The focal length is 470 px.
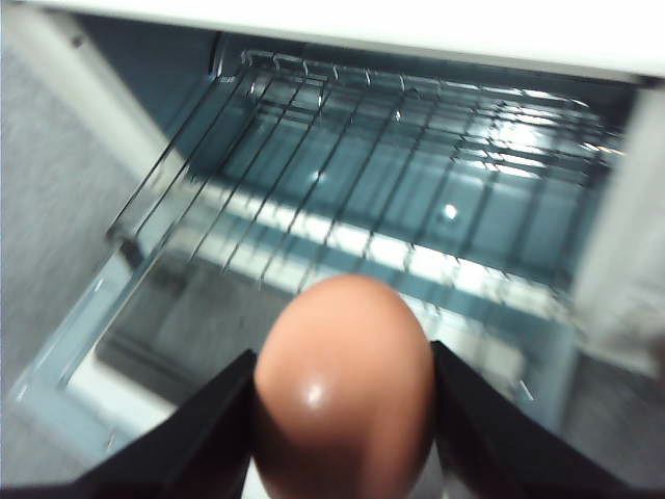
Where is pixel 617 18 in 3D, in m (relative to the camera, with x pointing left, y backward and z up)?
(-0.063, -0.107, 0.052)

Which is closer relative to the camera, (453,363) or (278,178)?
(453,363)

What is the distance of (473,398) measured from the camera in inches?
3.58

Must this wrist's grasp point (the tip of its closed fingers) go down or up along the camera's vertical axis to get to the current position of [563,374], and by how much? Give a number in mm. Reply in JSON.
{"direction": "down", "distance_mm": 40}

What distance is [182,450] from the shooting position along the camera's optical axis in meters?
0.075

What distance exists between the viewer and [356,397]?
0.299 ft

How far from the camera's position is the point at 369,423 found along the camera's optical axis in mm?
90

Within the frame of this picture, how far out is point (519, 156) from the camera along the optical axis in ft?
1.025

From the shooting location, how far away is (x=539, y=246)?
28.2 centimetres

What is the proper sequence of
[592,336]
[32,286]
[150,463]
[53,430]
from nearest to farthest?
[150,463] < [592,336] < [53,430] < [32,286]

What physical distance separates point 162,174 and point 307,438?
268mm

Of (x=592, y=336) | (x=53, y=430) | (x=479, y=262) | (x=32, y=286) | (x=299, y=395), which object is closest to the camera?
(x=299, y=395)

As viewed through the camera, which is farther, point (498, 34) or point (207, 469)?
point (498, 34)

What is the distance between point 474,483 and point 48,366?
0.352 m

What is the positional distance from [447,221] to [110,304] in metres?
0.256

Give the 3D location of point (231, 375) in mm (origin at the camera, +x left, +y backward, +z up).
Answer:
(24, -103, -28)

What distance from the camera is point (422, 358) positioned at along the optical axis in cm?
10.2

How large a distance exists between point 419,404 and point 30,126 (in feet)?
1.835

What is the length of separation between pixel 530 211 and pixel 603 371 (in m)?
0.101

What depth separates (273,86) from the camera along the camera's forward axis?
37.8 cm

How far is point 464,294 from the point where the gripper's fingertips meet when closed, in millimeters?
176

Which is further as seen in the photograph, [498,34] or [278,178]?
[278,178]

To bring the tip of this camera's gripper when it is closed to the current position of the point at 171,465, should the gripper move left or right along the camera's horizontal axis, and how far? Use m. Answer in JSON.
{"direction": "left", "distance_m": 0.027}

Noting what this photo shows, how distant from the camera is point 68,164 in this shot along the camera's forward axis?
45.4 centimetres

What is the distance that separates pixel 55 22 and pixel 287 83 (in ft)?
0.610

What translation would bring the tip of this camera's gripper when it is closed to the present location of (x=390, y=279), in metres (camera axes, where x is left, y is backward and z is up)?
(-0.030, -0.173, 0.010)

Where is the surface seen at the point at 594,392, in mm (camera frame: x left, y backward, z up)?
(-135, -250, -77)
